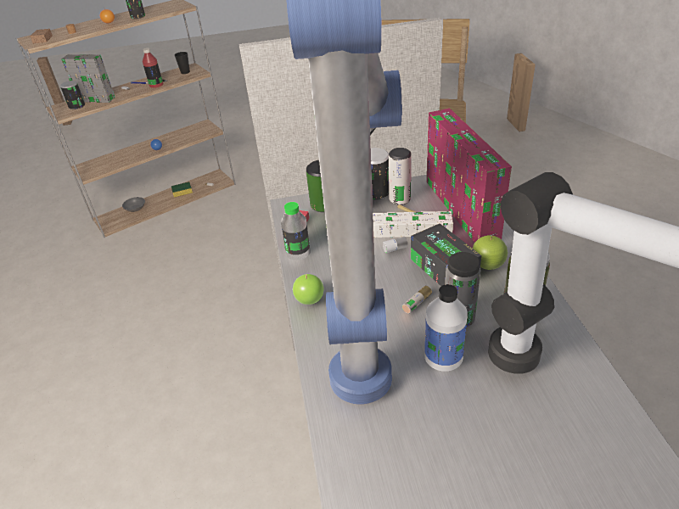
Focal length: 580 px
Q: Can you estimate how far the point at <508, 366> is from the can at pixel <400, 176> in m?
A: 0.55 meters.
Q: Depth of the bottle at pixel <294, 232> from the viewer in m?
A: 1.23 meters.
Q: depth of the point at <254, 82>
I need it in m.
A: 1.58 meters.
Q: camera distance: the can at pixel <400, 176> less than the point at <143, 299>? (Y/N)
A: Y.
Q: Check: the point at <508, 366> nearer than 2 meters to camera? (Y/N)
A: Y.
